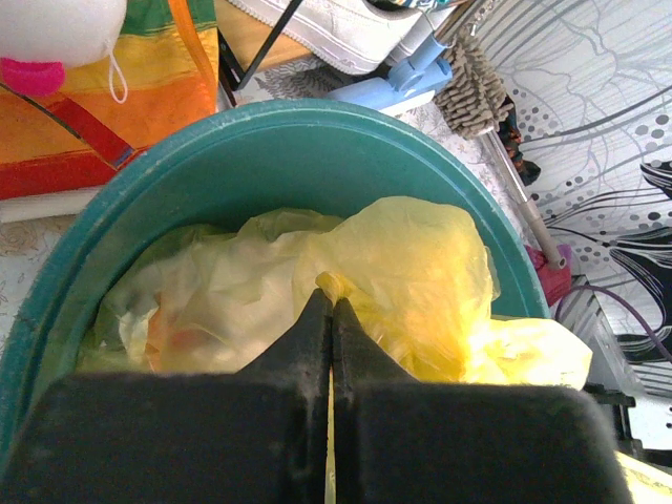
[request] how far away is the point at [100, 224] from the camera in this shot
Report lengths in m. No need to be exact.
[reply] 0.12 m
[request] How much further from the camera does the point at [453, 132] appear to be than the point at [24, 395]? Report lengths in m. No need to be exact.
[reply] 0.55 m
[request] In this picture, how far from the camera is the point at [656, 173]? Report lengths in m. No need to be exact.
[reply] 0.64 m
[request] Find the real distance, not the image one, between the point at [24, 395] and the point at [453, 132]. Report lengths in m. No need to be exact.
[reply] 0.66 m
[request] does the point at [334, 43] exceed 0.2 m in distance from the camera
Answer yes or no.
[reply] yes
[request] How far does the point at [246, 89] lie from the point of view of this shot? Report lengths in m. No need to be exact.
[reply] 0.47 m
